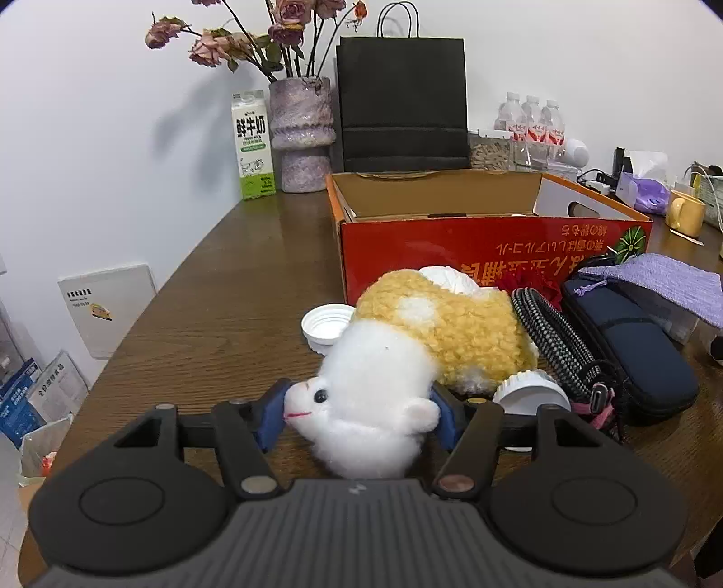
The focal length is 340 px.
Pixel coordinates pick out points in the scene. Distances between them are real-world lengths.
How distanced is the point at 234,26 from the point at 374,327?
31.64 inches

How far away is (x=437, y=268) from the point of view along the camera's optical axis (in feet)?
0.718

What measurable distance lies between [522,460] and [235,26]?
0.888 metres

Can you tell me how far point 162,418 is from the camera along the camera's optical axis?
0.270 ft

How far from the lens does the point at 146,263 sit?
81.6 cm

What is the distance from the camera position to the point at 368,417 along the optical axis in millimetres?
121

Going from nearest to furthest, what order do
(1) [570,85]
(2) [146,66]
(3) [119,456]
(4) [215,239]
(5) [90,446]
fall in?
(3) [119,456]
(5) [90,446]
(4) [215,239]
(2) [146,66]
(1) [570,85]

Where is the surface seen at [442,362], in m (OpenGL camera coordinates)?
(0.039, -0.028, -0.155)

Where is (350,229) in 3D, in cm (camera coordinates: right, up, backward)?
(-0.6, 4.9, -22.4)

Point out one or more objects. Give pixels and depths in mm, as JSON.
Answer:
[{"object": "red box", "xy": [492, 244], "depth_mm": 239}, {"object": "table", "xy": [226, 294], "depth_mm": 303}]

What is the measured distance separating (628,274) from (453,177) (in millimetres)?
285

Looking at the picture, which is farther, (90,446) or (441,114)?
(441,114)

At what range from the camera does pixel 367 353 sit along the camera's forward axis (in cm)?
14.2

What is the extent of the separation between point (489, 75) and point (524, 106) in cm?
11.5

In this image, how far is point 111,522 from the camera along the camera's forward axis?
0.038 metres

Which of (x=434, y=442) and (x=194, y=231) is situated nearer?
(x=434, y=442)

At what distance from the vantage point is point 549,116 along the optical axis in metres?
0.655

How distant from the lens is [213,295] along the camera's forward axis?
30.3 centimetres
